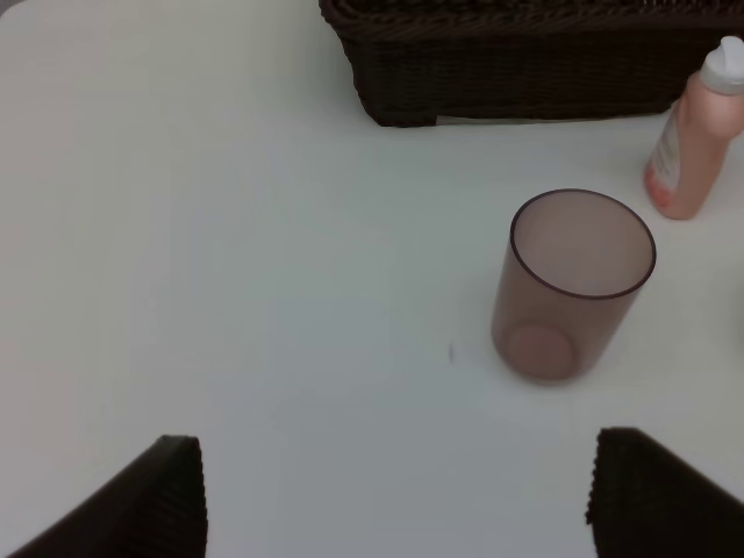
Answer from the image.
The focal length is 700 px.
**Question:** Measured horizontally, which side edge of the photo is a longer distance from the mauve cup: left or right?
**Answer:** left

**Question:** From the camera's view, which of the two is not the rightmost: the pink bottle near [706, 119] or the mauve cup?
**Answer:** the mauve cup

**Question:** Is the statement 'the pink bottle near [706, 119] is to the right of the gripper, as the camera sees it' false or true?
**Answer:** true

